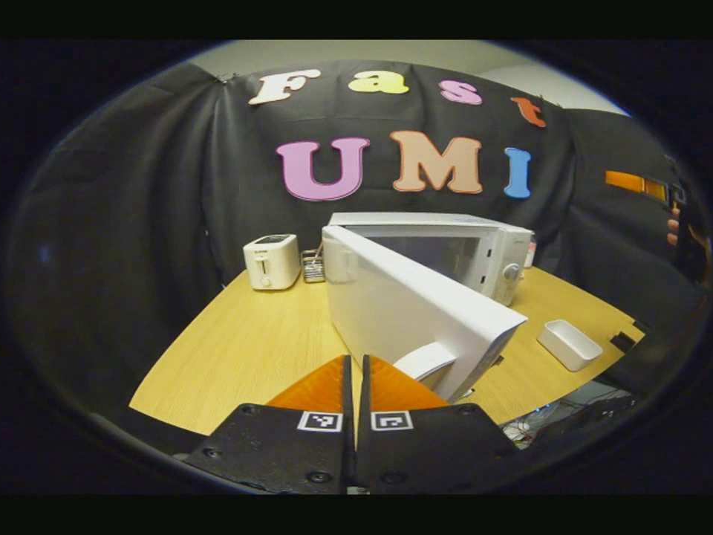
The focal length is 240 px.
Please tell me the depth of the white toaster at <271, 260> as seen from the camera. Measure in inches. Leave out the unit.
24.1

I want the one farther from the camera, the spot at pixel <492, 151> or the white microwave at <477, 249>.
spot at pixel <492, 151>

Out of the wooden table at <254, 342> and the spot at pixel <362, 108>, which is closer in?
wooden table at <254, 342>

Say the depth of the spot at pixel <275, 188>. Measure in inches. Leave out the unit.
29.7

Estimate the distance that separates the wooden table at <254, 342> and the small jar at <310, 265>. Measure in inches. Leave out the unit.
15.2

